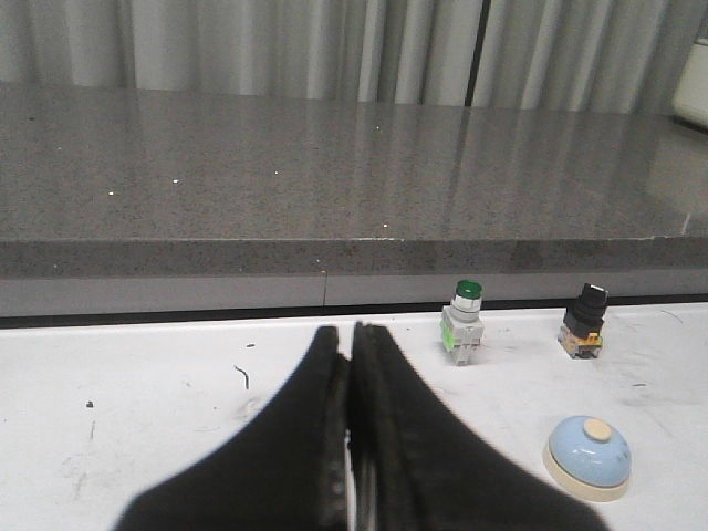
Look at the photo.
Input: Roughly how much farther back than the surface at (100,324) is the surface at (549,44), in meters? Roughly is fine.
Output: About 0.60 m further away.
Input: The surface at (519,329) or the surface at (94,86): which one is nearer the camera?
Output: It's the surface at (519,329).
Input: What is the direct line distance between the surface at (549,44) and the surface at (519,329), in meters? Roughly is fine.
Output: approx 0.78 m
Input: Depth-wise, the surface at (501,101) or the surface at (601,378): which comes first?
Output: The surface at (601,378) is closer.
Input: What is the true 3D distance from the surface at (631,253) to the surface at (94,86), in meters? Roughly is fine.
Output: ~0.94 m
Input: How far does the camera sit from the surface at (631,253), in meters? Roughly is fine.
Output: 0.62 m or so.
